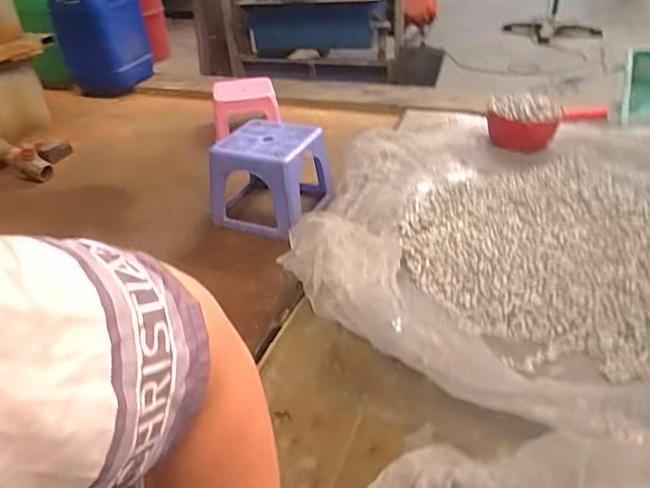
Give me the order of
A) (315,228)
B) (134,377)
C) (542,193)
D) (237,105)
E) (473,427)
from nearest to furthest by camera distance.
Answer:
1. (134,377)
2. (473,427)
3. (315,228)
4. (542,193)
5. (237,105)

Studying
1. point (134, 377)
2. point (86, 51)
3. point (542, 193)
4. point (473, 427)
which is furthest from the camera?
point (86, 51)

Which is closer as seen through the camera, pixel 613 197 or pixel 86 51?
pixel 613 197

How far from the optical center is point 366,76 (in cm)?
238.8

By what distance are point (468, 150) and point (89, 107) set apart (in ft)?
5.790

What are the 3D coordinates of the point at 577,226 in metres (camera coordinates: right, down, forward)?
(0.475, -0.034, 0.969)

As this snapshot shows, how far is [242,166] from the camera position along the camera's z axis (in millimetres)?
1255

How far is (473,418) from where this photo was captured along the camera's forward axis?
2.130 feet

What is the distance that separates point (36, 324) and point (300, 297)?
750mm

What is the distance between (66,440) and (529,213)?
3.243 ft

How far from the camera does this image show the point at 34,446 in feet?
0.493

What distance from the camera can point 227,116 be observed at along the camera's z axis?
179.4 cm

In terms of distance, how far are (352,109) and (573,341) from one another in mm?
1472

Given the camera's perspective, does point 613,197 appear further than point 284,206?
No

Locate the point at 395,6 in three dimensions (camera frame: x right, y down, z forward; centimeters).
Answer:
(33.4, -113.1, 245.8)

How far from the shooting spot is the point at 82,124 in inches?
86.36

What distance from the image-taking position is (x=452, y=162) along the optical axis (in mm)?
1266

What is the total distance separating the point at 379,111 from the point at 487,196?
0.975 metres

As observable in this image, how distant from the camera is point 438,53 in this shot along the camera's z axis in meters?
2.258

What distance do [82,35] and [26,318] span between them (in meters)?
2.516

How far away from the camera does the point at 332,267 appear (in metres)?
0.857

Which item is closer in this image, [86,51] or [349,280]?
[349,280]

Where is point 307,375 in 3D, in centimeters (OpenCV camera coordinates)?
(-2.6, 18.7, 73.6)
